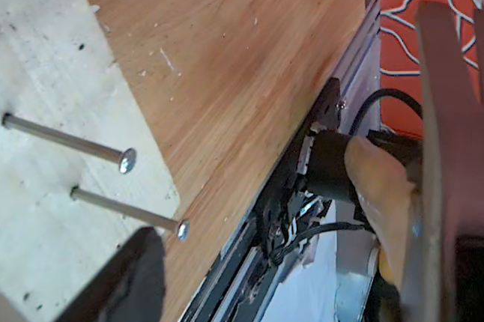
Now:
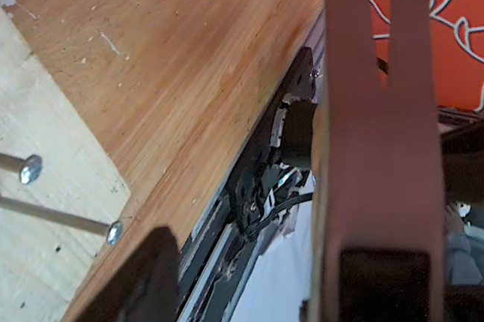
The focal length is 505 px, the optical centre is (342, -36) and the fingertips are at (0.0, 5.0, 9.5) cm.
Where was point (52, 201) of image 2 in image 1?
[119, 198]
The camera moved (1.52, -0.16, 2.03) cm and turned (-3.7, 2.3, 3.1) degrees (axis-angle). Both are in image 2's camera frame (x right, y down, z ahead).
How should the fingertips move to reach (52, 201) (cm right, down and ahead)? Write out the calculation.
Match in image 1: (119, 198)
Lens distortion: small
Corrected for the turn = (119, 198) rotated by (3.7, -2.3, -3.1) degrees = (113, 175)
Parallax in x = 113 - 52 = 61 px
Pixels from centre = 113 - 342 = -229 px
Depth = (focal length × move right - pixels from centre × move ahead) / parallax = (505 × 1.52 - (-229) × 2.03) / 61 = (767.6 - (-464.87)) / 61 = 1232.47 / 61 = 20.2 cm
Right of the camera ≈ -11.6 cm
Down from the camera ≈ 8.9 cm
Offset = (right, down, depth) - fingertips = (-11.6, 8.9, 20.2) - (0.0, 5.0, 9.5) = (-11.6, 3.9, 10.7) cm
If I closed now, would that point be between the fingertips? no
